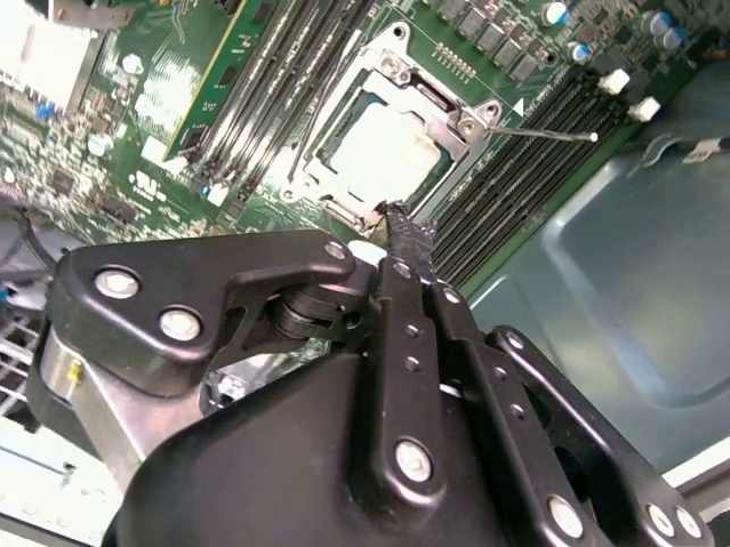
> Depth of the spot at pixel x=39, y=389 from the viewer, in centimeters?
7.8
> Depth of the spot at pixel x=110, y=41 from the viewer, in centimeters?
20.4
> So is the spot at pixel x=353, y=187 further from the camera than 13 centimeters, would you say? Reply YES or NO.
YES
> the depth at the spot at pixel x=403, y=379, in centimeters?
7.7
